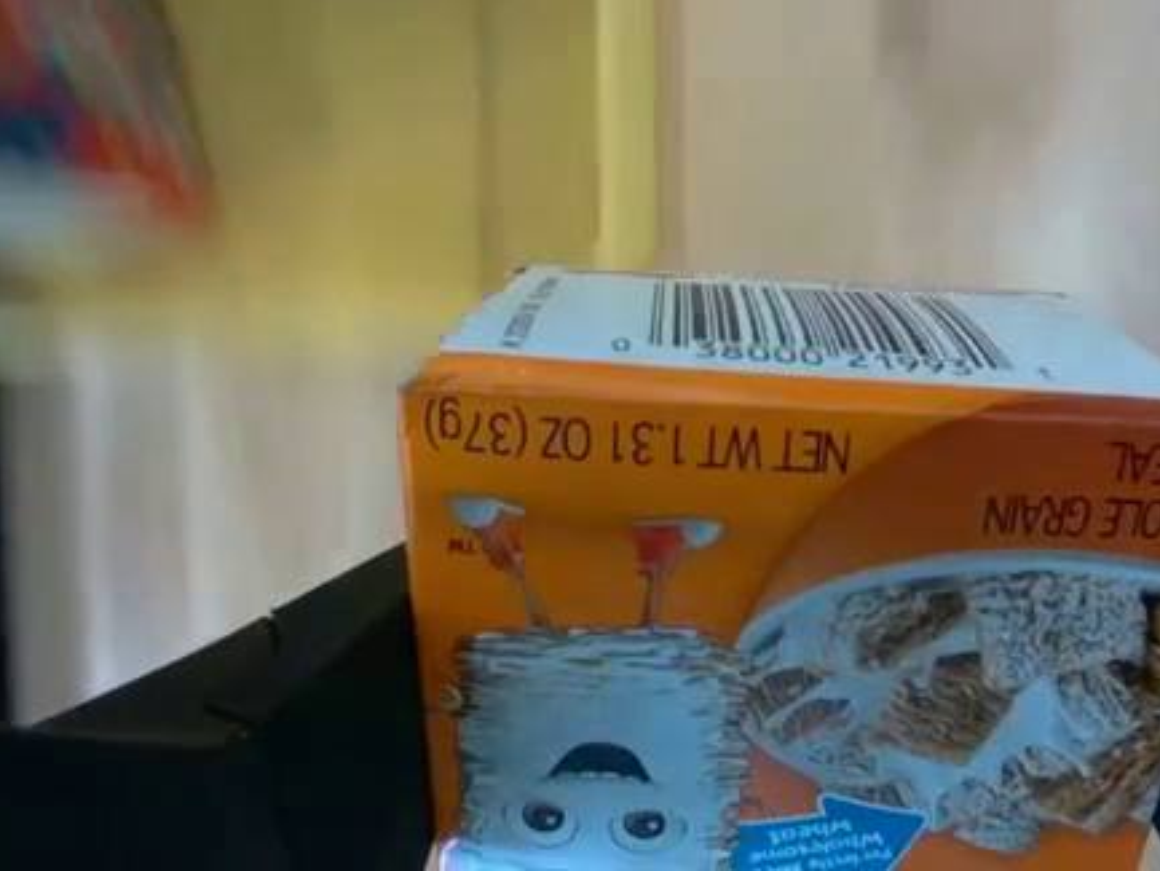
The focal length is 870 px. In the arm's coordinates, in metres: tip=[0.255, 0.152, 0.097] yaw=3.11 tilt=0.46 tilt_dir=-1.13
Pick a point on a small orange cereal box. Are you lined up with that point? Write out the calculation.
Small orange cereal box: at (831, 574)
Spot straight below the gripper: (784, 547)
Gap right in the picture ≈ 0.009 m
Gap up in the picture ≈ 0.002 m
Picture right, in the arm's axes = (cos(yaw), sin(yaw)) = (cos(3.11), sin(3.11)) = (-1.000, 0.032)
Picture up, in the arm's axes = (-sin(yaw), cos(yaw)) = (-0.032, -1.000)
Move = gap right × picture right + gap up × picture up = 0.009 × (-1.000, 0.032) + 0.002 × (-0.032, -1.000) = (-0.009, -0.002) m
Target = tip + move = (0.255, 0.152) + (-0.009, -0.002) = (0.246, 0.150) m
Distance to move = √((-0.009)² + (-0.002)²) = 0.009 m
Lined up (within 0.02 m)? 0.009 < 0.02, so yes
